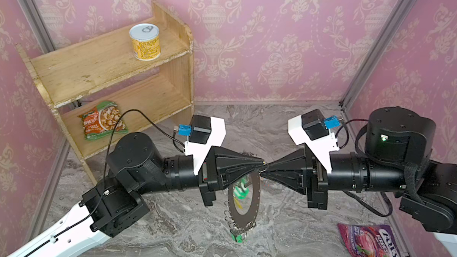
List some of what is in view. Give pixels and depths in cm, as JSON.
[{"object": "yellow tin can", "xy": [145, 38], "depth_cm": 70.1}]
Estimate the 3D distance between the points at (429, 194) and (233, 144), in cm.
76.4
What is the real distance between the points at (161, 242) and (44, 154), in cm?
54.6
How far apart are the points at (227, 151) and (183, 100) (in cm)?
52.7
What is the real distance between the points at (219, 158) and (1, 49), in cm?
75.8
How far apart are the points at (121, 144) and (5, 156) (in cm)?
62.7
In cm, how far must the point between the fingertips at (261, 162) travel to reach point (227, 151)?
5.8
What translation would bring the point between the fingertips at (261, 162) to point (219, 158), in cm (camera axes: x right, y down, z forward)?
-6.9, -0.8, -2.0
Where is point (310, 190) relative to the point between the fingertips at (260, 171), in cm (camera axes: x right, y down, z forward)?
7.0, 2.5, -3.7
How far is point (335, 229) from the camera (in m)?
0.875
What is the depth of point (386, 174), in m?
0.393
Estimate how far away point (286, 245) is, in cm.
84.9
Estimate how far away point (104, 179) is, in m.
0.471
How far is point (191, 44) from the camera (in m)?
0.771
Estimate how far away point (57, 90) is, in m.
0.671
